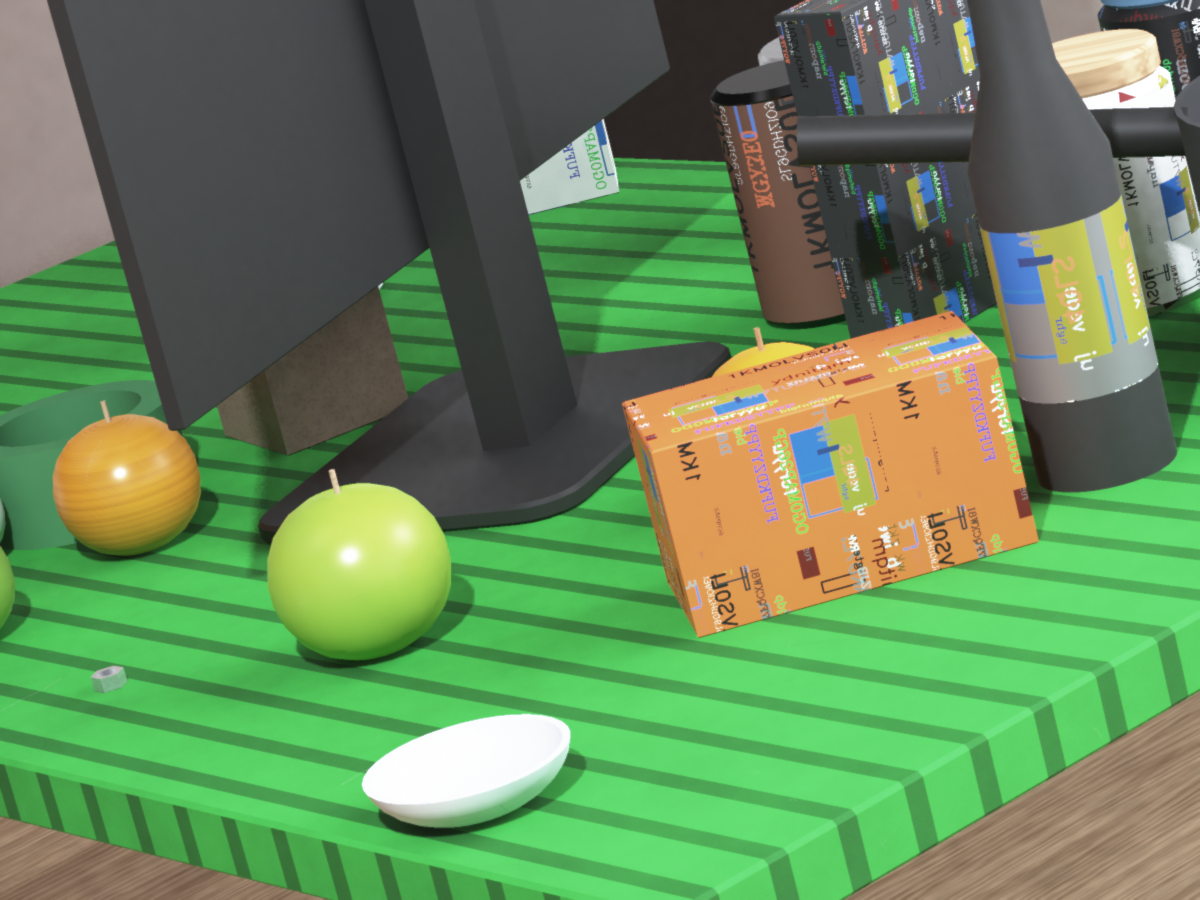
<question>Along the viewing direction, how far away is the monitor at (349,184)? Round it. Don't use digits.</question>
<answer>two hundred eight centimetres</answer>
<question>Which is further into the scene, the box at (830,472) or point (724,206)?</question>
<answer>point (724,206)</answer>
<question>What's the distance from my viewpoint to the nut at (108,679)? Round it. Don't use digits.</question>
<answer>one hundred ninety-nine centimetres</answer>
<question>At what distance from the camera does the bowl at (469,770) appear? Round it. Don't use digits.</question>
<answer>one hundred seventy-eight centimetres</answer>
<question>Where along the depth axis is point (1053,140), counting from the camera? Round it. Don't use digits.</question>
<answer>one hundred eighty-nine centimetres</answer>
